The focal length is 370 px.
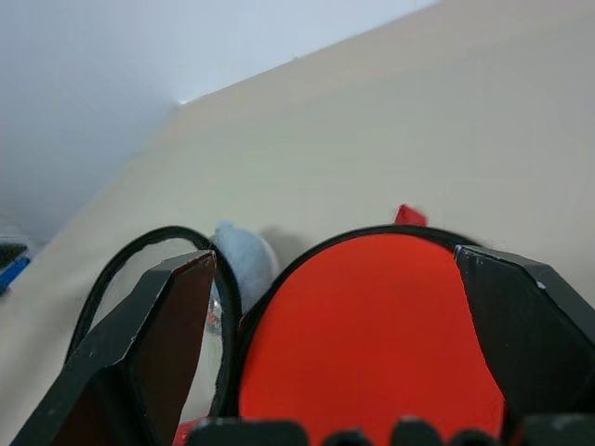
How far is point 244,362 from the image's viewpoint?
22.6 centimetres

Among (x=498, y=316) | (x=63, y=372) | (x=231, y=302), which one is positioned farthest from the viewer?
(x=231, y=302)

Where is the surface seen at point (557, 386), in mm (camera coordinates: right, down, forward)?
(47, 29, 65)

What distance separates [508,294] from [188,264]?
0.071 metres

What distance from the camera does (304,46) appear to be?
2.191 feet

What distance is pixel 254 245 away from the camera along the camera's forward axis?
257 millimetres

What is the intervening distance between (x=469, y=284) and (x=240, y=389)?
0.168m

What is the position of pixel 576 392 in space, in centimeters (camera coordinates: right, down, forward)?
(4.8, 2.9, 6.1)

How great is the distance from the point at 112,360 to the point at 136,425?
0.014m

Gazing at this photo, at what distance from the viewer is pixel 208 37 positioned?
72.4 cm

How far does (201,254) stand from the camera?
0.097m

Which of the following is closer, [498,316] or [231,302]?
[498,316]

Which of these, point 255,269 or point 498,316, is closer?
point 498,316

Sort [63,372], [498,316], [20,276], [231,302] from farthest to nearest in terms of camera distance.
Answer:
[20,276]
[231,302]
[498,316]
[63,372]

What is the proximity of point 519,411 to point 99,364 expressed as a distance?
8.1cm

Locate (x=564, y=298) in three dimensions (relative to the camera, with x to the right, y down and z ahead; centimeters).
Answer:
(5.0, 1.4, 6.6)

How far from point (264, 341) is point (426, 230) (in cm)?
12.2

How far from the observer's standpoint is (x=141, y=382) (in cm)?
6.1

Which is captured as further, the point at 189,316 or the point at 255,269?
the point at 255,269

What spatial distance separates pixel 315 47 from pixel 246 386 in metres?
0.611

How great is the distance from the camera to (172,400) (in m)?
0.072

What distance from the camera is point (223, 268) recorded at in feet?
0.794

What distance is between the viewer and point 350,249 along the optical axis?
0.803ft
